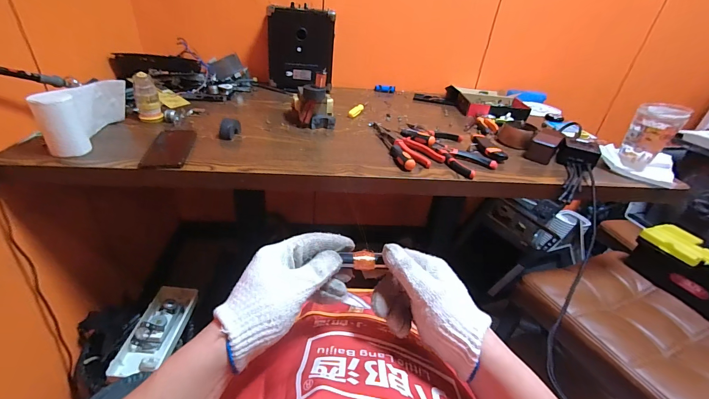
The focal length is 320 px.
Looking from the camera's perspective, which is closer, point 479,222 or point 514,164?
point 514,164

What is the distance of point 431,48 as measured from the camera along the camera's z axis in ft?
3.858

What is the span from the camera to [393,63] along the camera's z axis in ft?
4.027

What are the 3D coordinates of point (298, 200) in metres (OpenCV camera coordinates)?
(-0.248, 0.004, 1.396)

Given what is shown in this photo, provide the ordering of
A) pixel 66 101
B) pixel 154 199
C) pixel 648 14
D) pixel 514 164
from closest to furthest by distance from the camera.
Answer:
pixel 66 101 → pixel 514 164 → pixel 154 199 → pixel 648 14

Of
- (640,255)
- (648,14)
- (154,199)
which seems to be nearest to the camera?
(640,255)

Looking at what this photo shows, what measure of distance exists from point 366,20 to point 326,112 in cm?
52.6

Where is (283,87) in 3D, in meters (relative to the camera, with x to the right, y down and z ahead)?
(-0.232, -0.367, 1.038)

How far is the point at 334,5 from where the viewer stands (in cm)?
107.3

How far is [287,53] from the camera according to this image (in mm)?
993

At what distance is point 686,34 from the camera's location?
143.5 centimetres

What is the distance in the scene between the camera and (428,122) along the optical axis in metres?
0.935

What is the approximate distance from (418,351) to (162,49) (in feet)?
3.774

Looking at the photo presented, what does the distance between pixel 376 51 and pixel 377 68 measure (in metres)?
0.063

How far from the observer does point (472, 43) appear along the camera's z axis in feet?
3.689

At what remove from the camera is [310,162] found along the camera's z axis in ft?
2.140

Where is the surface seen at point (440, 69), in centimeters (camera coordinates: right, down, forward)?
(31.9, -48.7, 120.4)

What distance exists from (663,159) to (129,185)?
1411 mm

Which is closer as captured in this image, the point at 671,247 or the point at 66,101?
the point at 66,101

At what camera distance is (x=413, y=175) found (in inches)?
26.20

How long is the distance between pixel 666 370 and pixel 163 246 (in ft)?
4.725

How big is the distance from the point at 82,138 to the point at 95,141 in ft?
0.200

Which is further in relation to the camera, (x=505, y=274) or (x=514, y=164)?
(x=505, y=274)
